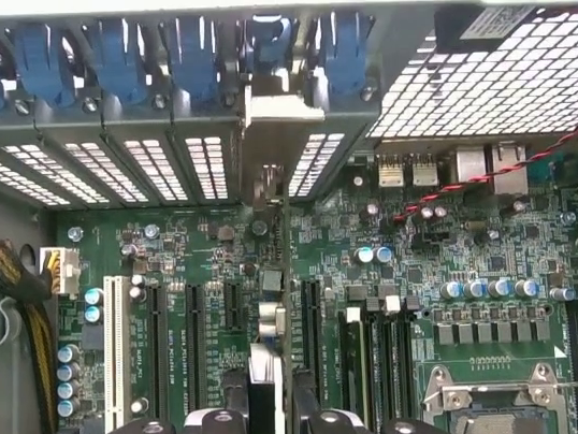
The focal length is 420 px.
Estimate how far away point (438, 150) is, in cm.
20.8
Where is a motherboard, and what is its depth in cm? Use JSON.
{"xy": [432, 317], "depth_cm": 22.3}
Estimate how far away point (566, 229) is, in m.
0.228
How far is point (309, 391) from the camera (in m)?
0.135
